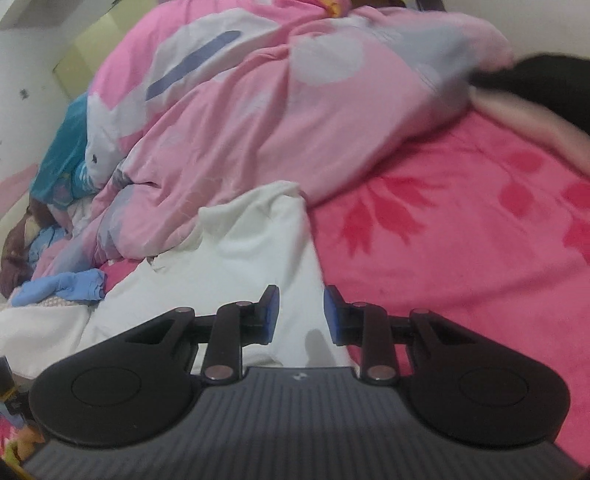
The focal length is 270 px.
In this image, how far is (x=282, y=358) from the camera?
18.9 cm

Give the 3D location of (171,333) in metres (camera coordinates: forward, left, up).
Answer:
(0.073, 0.039, -0.030)

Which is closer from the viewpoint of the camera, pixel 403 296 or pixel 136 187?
pixel 403 296

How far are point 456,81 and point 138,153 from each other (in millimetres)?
551

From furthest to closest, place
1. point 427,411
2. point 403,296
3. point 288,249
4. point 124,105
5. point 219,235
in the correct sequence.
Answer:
point 124,105 → point 219,235 → point 288,249 → point 403,296 → point 427,411

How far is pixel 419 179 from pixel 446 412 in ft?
0.923

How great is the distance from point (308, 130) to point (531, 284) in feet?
0.917

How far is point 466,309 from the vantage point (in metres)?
0.166

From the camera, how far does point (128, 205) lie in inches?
18.83

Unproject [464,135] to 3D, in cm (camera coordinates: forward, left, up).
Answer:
(29.9, -21.3, 12.8)

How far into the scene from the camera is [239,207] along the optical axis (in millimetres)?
338

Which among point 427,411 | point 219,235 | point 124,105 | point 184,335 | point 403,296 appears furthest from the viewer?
point 124,105

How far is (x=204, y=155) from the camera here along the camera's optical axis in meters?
0.365

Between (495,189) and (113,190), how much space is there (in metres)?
0.735

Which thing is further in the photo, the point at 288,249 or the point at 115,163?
the point at 115,163

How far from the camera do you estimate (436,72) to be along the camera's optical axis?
0.895 ft

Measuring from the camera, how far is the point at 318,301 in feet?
0.721

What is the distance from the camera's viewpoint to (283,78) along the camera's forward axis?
0.315 meters

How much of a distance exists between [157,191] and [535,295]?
0.525 m

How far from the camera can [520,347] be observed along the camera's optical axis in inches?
4.92

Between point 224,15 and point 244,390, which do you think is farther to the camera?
point 224,15

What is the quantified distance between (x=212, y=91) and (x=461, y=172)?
35.5 centimetres

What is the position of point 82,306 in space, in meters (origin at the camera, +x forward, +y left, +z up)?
(0.422, 0.449, -0.148)
